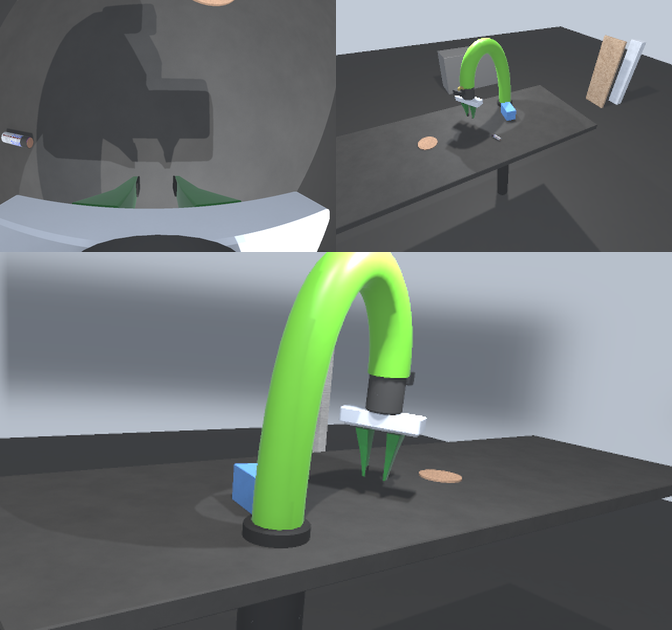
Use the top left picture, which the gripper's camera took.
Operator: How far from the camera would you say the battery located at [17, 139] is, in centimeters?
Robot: 17.0 centimeters
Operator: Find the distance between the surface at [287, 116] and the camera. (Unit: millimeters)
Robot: 195 millimeters
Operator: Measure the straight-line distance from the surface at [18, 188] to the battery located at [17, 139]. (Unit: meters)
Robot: 0.076 meters
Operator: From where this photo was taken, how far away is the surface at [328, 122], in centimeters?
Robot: 110.3 centimeters
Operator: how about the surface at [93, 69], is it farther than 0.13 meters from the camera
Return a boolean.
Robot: True
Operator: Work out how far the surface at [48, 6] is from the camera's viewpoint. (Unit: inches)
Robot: 7.0 inches
